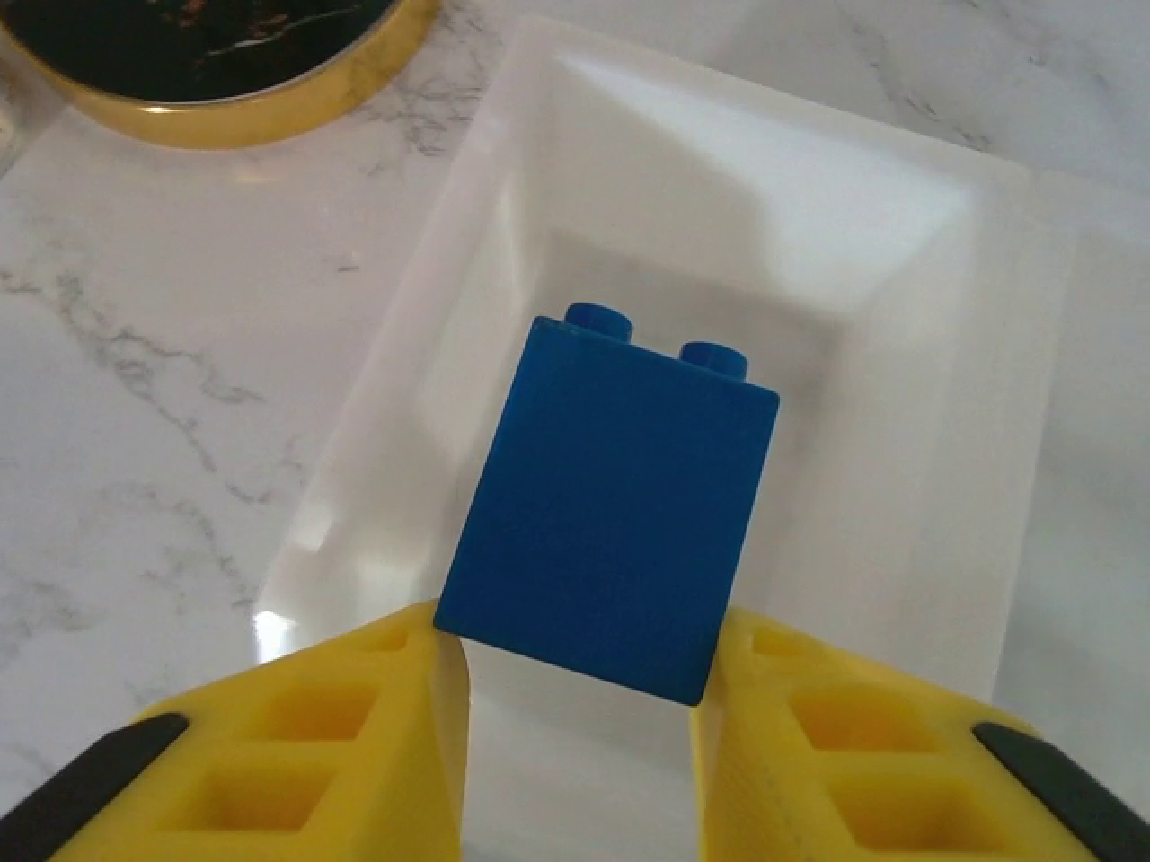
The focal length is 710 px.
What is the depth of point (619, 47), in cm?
16.0
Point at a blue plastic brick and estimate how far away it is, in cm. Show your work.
Location: (611, 510)
Endpoints: (565, 667), (661, 354)
Span in the image = √((661 - 565)² + (667 - 354)²) = 327 px
Actual span ≈ 3.9 cm
Distance = focal length × actual span / span in the image = 710 × 3.9 / 327 = 8.5 cm
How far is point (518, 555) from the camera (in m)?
0.082
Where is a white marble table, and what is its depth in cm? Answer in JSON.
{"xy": [162, 360], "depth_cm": 22.0}
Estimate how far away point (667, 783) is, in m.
0.194
